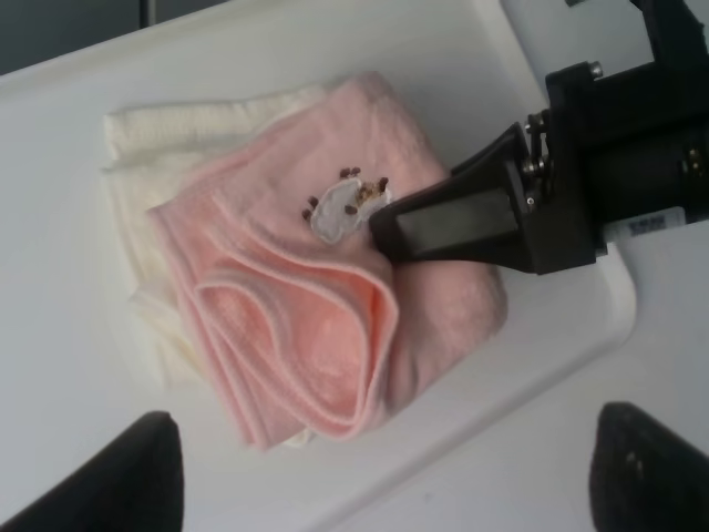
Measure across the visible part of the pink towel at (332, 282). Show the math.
Actual span ≈ 12.6 cm
Opposite edges: (250, 144), (405, 405)
Apparent span = √((405 - 250)² + (405 - 144)²) = 304 px
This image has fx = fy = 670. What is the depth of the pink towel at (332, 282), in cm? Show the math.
Depth = focal length × actual span / apparent span = 670 × 12.6 / 304 = 27.8 cm
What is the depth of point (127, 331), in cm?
32.1
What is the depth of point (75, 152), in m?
0.324
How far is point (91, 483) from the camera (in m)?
0.083
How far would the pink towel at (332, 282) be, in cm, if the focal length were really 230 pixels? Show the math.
Depth = focal length × actual span / apparent span = 230 × 12.6 / 304 = 9.5 cm
